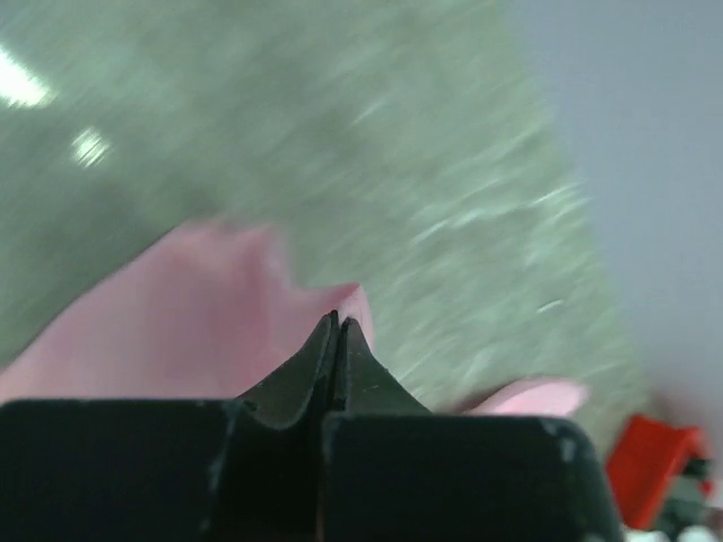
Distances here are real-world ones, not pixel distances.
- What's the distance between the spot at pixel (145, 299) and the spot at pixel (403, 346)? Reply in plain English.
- Around 18.3 cm.
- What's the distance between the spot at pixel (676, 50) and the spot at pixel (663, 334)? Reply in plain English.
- Around 36.5 cm.
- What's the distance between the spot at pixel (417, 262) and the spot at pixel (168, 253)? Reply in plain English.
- Around 16.6 cm.
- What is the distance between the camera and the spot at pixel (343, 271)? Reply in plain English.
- The camera is 28.0 cm from the spot at pixel (343, 271).
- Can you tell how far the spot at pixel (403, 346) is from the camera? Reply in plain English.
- About 32.9 cm.
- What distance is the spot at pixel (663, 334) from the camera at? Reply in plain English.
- Roughly 51.8 cm from the viewpoint.
